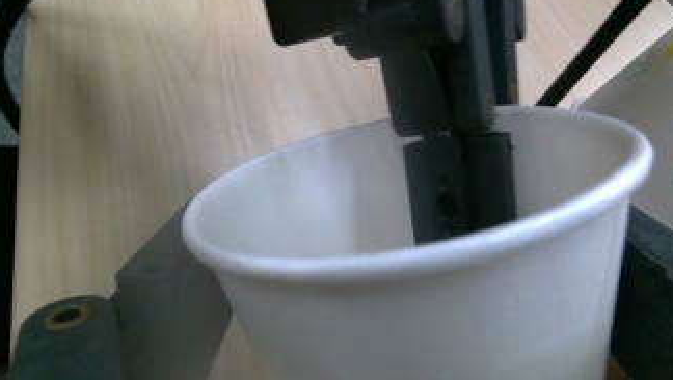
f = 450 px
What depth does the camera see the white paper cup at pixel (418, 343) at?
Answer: 5 cm
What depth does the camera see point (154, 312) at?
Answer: 7 cm
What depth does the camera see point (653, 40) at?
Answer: 42 cm
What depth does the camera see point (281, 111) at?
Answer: 23 cm
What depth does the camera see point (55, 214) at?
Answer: 17 cm
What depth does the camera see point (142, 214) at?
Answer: 18 cm
